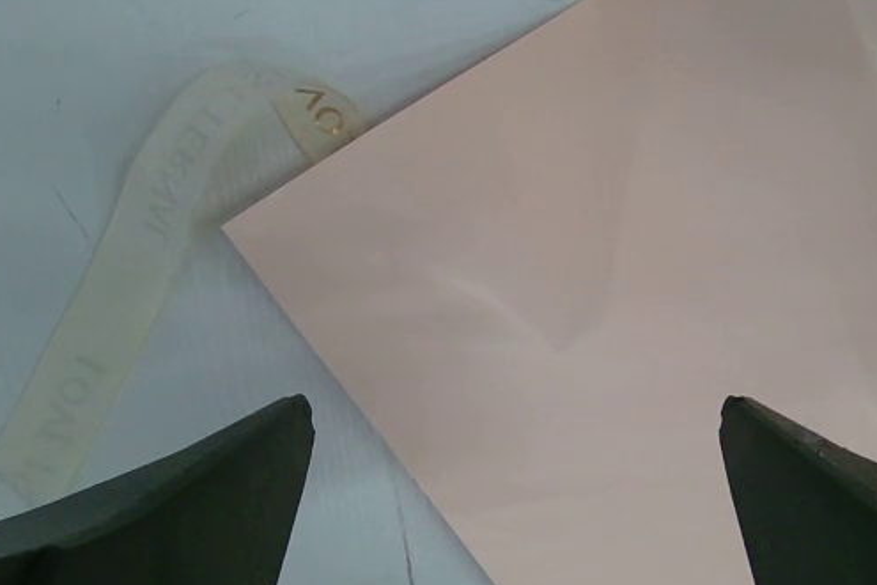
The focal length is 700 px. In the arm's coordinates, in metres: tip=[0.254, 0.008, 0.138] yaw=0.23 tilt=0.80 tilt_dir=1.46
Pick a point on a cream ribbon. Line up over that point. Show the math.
Cream ribbon: at (247, 126)
Where the gripper would land: (411, 335)
Offset right in the picture ~ -0.054 m
Offset up in the picture ~ 0.074 m
Picture right, in the arm's axes = (cos(yaw), sin(yaw)) = (cos(0.23), sin(0.23)) = (0.974, 0.228)
Picture up, in the arm's axes = (-sin(yaw), cos(yaw)) = (-0.228, 0.974)
Move = offset right * picture right + offset up * picture up = -0.054 * (0.974, 0.228) + 0.074 * (-0.228, 0.974) = (-0.069, 0.060) m
New position = tip + move = (0.254, 0.008) + (-0.069, 0.060) = (0.185, 0.068) m
Length of the move = sqrt((-0.069)**2 + 0.060**2) = 0.091 m
Lined up before moving (within 0.02 m)? 0.091 >= 0.02, so no
